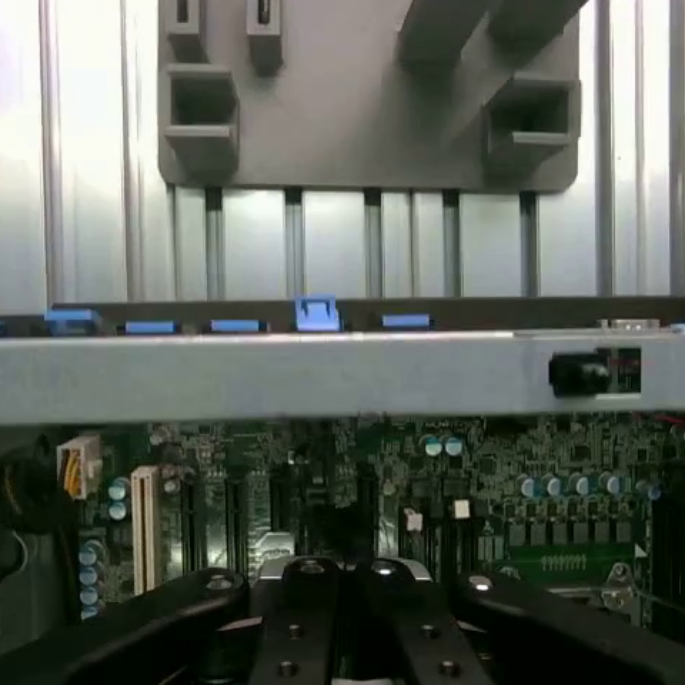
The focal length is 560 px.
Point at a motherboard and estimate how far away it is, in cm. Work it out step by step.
Position in the image: (543, 500)
Opposite edges: (80, 512), (650, 518)
Apparent size = sqrt((650 - 80)^2 + (518 - 512)^2) = 570 px
Physical size: about 27.3 cm
Distance from the camera = focal length * physical size / apparent size = 560 * 27.3 / 570 = 26.8 cm
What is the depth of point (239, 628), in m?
0.096
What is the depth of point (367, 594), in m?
0.100
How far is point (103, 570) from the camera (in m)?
0.259
